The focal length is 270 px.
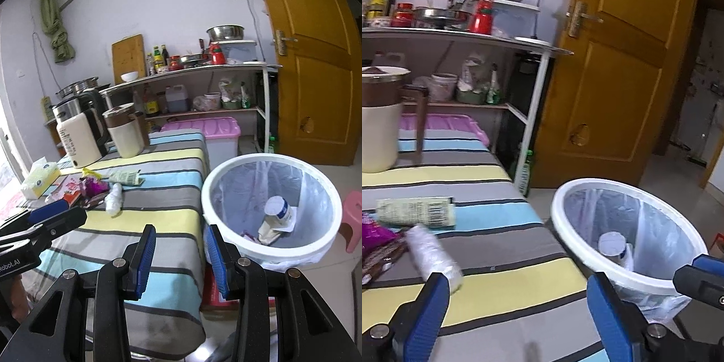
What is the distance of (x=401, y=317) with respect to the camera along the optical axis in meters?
0.075

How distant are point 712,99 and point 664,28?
2.461m

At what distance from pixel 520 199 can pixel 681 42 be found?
1.585 meters

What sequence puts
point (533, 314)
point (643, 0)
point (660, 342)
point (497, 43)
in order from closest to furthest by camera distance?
point (660, 342) → point (533, 314) → point (497, 43) → point (643, 0)

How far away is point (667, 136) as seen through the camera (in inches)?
113.75

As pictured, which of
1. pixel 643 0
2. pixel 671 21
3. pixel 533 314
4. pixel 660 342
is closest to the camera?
pixel 660 342

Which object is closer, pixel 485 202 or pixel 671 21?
pixel 485 202

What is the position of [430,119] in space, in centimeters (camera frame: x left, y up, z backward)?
(48.9, 27.7, -110.4)

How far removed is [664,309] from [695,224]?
165.9 cm

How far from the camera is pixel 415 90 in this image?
11.78 inches

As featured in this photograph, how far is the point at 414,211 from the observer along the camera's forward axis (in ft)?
0.810

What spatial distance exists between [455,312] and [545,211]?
1.113 m

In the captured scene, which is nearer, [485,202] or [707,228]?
[485,202]

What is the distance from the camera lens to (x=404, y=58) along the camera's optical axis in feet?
3.347

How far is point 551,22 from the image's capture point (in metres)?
1.349

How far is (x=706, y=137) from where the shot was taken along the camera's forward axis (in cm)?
332.5

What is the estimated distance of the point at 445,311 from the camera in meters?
0.101

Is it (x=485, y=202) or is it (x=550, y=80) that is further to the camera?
(x=550, y=80)

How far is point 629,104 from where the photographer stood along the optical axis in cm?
143.1

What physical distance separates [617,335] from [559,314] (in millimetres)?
141

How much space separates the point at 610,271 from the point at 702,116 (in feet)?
12.013

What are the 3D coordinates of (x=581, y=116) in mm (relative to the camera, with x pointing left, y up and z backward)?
(-198, 327, -1352)

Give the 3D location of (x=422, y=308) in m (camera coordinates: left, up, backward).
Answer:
(0.042, -0.045, -0.081)
